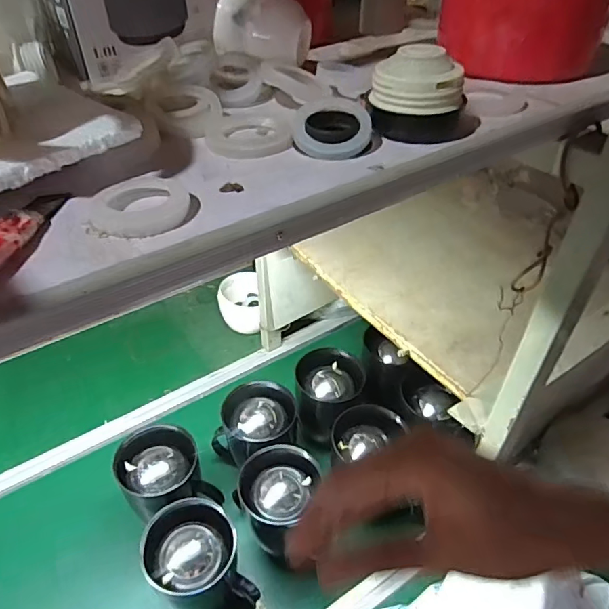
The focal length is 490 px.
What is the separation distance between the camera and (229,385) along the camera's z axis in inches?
43.85

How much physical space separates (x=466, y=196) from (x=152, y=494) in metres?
0.872

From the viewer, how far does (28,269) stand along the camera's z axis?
0.251m

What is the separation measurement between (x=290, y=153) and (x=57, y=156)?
156 millimetres

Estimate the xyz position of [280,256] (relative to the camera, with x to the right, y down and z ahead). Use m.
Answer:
(-0.053, -0.099, 1.027)

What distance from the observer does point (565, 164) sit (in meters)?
0.418

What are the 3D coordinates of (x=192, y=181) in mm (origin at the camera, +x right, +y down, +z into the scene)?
(-76, -81, 327)

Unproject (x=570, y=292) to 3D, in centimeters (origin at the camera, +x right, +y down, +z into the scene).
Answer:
(24.6, -0.9, 46.1)

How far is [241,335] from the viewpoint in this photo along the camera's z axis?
122.0 cm

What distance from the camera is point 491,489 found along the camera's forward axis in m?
0.231

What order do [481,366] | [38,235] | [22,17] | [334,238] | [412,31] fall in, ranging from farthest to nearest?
[334,238]
[481,366]
[412,31]
[22,17]
[38,235]

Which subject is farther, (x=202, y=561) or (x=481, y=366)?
(x=481, y=366)

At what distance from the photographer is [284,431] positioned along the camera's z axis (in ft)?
2.763

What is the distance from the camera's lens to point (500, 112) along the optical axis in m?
0.420

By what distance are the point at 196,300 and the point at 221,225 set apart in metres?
1.044

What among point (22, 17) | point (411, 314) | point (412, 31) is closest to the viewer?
point (22, 17)

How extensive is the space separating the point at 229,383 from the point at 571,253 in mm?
819

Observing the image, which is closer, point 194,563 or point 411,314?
point 194,563

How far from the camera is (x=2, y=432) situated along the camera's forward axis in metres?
1.007

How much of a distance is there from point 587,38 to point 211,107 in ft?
1.189

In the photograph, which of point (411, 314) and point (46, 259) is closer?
point (46, 259)

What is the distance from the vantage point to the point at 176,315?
125.7 cm

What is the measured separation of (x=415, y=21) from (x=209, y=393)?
2.651 feet
